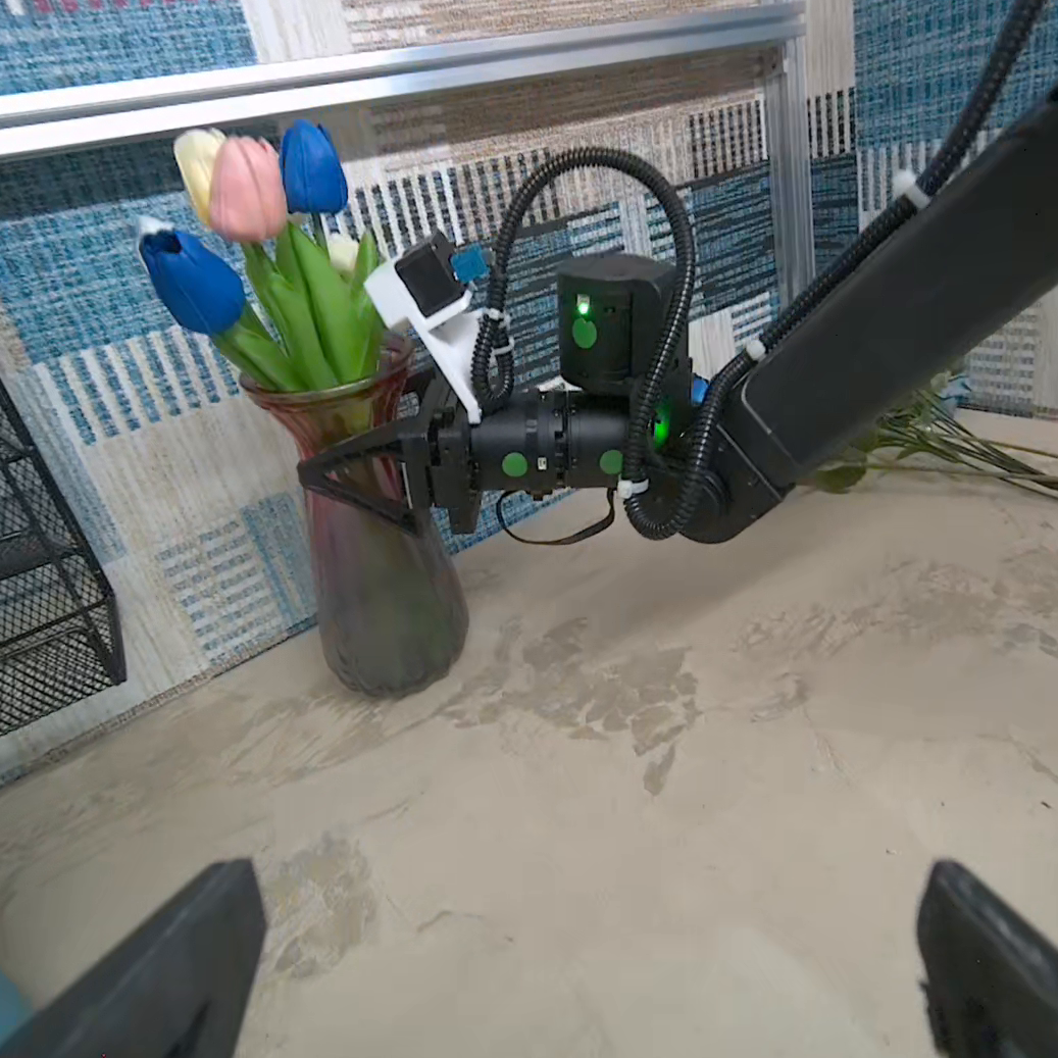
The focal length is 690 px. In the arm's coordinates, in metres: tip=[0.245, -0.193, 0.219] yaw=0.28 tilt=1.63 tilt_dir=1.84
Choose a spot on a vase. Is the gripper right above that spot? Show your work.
Vase: pixel (392, 614)
Spot straight below the gripper: below the image
Error right in the image ≈ -0.154 m
Error up in the image ≈ 0.342 m
Image right, in the arm's axes = (cos(yaw), sin(yaw)) = (cos(0.28), sin(0.28)) = (0.961, 0.276)
Image up, in the arm's axes = (-sin(yaw), cos(yaw)) = (-0.276, 0.961)
Move = error right * image right + error up * image up = -0.154 * (0.961, 0.276) + 0.342 * (-0.276, 0.961) = (-0.242, 0.286) m
Goal = tip + move = (0.245, -0.193) + (-0.242, 0.286) = (0.003, 0.093) m
Length of the move = sqrt((-0.242)^2 + 0.286^2) = 0.375 m
Lined up (within 0.02 m)? 0.375 >= 0.02, so no
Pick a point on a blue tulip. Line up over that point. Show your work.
Blue tulip: pixel (310, 163)
Spot straight below the gripper: below the image
Error right in the image ≈ -0.121 m
Error up in the image ≈ 0.352 m
Image right, in the arm's axes = (cos(yaw), sin(yaw)) = (cos(0.28), sin(0.28)) = (0.961, 0.276)
Image up, in the arm's axes = (-sin(yaw), cos(yaw)) = (-0.276, 0.961)
Move = error right * image right + error up * image up = -0.121 * (0.961, 0.276) + 0.352 * (-0.276, 0.961) = (-0.213, 0.305) m
Goal = tip + move = (0.245, -0.193) + (-0.213, 0.305) = (0.032, 0.112) m
Length of the move = sqrt((-0.213)^2 + 0.305^2) = 0.372 m
Lined up to begin with (within 0.02 m)? 0.372 >= 0.02, so no
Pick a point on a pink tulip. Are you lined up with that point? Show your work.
Pink tulip: pixel (249, 198)
Spot straight below the gripper: below the image
Error right in the image ≈ -0.149 m
Error up in the image ≈ 0.323 m
Image right, in the arm's axes = (cos(yaw), sin(yaw)) = (cos(0.28), sin(0.28)) = (0.961, 0.276)
Image up, in the arm's axes = (-sin(yaw), cos(yaw)) = (-0.276, 0.961)
Move = error right * image right + error up * image up = -0.149 * (0.961, 0.276) + 0.323 * (-0.276, 0.961) = (-0.232, 0.269) m
Goal = tip + move = (0.245, -0.193) + (-0.232, 0.269) = (0.013, 0.076) m
Length of the move = sqrt((-0.232)^2 + 0.269^2) = 0.355 m
Lined up (within 0.02 m)? 0.355 >= 0.02, so no
